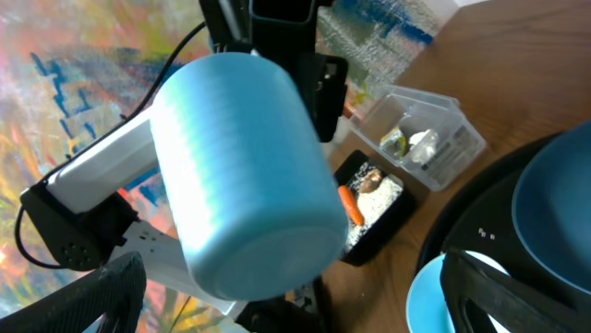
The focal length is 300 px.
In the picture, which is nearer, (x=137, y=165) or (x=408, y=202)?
(x=137, y=165)

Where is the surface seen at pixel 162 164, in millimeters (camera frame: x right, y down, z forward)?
(-53, 0, 121)

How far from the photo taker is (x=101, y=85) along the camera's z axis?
89.1 centimetres

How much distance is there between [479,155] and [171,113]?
0.49 metres

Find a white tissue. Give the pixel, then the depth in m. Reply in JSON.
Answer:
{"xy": [425, 143], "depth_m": 0.450}

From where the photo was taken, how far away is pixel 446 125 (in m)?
0.44

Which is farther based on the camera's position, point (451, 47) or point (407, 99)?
point (451, 47)

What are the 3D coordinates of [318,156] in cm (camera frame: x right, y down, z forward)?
(1.0, -0.3, 11.4)

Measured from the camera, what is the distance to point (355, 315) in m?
0.48

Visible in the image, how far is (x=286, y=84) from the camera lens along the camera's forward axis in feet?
0.45

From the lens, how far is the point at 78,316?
64mm

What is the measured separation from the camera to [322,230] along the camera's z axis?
0.10m

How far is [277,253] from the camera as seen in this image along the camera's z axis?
99 millimetres

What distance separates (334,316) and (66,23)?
101.4 cm

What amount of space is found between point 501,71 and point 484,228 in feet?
1.07

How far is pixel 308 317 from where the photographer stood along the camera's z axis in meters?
0.49

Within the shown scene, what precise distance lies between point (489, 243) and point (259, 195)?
0.38m

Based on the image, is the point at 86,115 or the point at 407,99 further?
the point at 86,115
